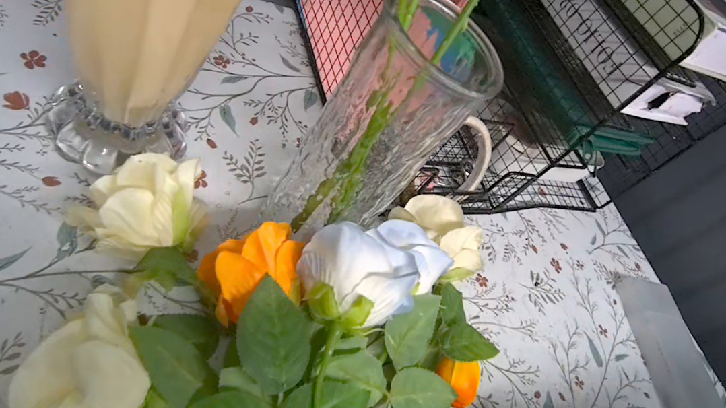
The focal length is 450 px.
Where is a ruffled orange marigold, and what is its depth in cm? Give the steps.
Position in the image: (255, 256)
Edges: (213, 290), (301, 253)
Size in the image = √((301 − 213)² + (290 − 253)²) = 95 px
True size ≈ 5.5 cm
Distance = focal length × true size ÷ size in the image = 450 × 5.5 ÷ 95 = 26.1 cm
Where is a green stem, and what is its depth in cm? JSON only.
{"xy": [336, 329], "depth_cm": 26.6}
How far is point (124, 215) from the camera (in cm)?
25.2
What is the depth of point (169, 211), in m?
0.276
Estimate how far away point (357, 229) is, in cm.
26.7
